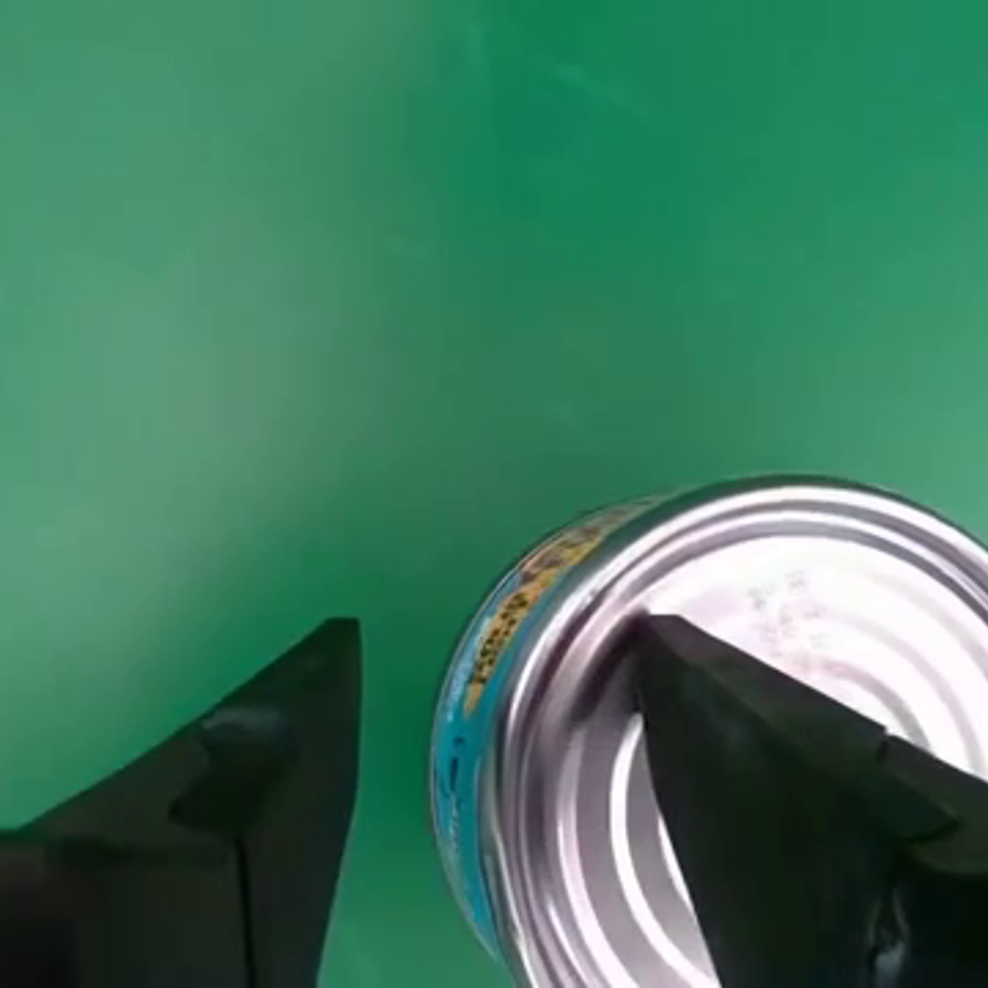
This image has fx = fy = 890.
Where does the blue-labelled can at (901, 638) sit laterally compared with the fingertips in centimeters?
5.2 centimeters right

